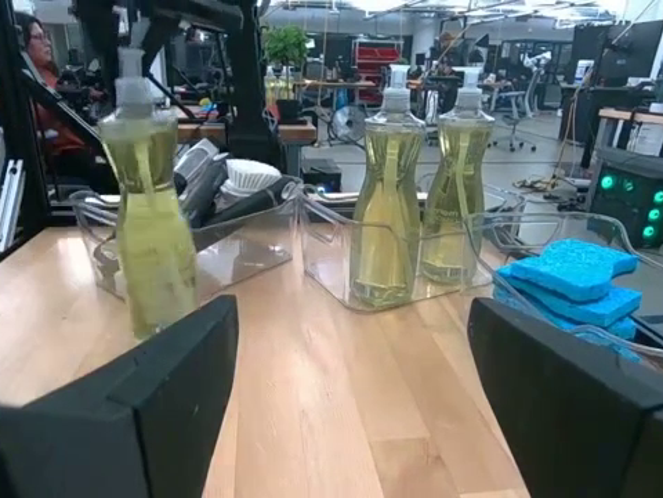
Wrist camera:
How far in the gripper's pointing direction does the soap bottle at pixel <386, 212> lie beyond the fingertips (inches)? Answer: 14.5 inches from the fingertips.
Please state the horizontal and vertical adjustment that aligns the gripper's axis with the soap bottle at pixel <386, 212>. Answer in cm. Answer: Go 6.9 centimetres to the right and 7.5 centimetres down.
